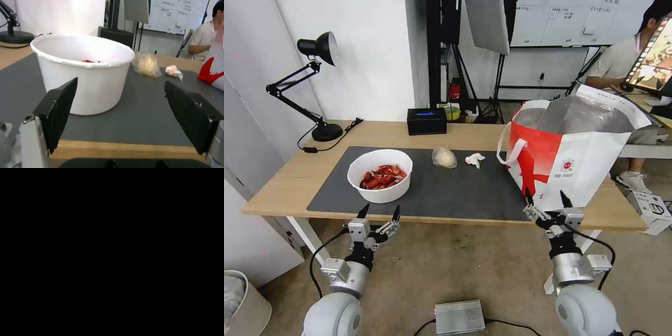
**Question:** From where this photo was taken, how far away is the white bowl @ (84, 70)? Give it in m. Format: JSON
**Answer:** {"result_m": 0.178}

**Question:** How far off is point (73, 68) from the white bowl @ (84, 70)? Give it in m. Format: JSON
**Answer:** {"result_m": 0.016}

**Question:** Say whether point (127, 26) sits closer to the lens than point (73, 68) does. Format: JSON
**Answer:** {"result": false}

